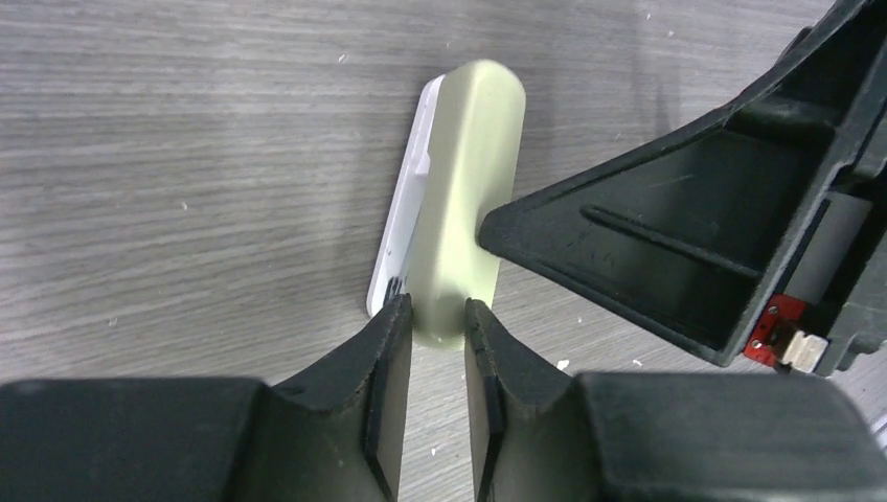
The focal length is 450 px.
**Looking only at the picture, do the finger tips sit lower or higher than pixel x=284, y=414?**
The finger tips are higher in the picture.

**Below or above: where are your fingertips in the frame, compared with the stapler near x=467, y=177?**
In the frame, the fingertips are below the stapler near x=467, y=177.

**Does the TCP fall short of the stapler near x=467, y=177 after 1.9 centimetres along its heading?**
yes

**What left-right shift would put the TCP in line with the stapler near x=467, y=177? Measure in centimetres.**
1.0 centimetres right to line up with the stapler near x=467, y=177.

